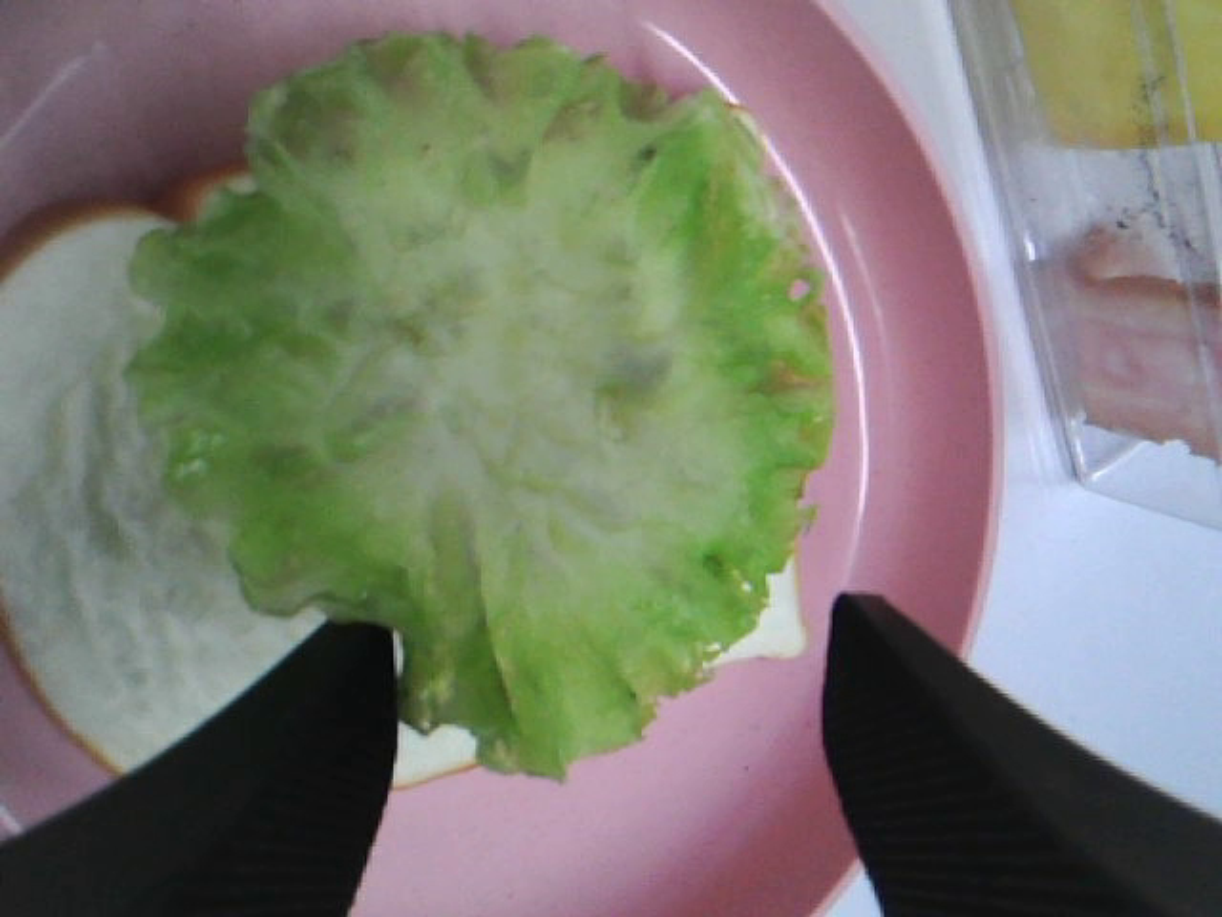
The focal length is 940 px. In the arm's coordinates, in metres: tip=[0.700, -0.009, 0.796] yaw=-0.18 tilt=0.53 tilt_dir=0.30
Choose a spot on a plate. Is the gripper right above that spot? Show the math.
Plate: at (711, 816)
Going straight down, the gripper lands at: (509, 592)
Offset right in the picture ≈ 0.055 m
Offset up in the picture ≈ -0.061 m
Picture right, in the arm's axes = (cos(yaw), sin(yaw)) = (cos(-0.18), sin(-0.18)) = (0.984, -0.179)
Picture up, in the arm's axes = (-sin(yaw), cos(yaw)) = (0.179, 0.984)
Move = offset right × picture right + offset up × picture up = 0.055 × (0.984, -0.179) + (-0.061) × (0.179, 0.984) = (0.043, -0.070) m
Goal = tip + move = (0.700, -0.009) + (0.043, -0.070) = (0.743, -0.079) m
Distance to move = √(0.043² + (-0.070)²) = 0.082 m
Lined up (within 0.02 m)? 0.082 ≥ 0.02, so no
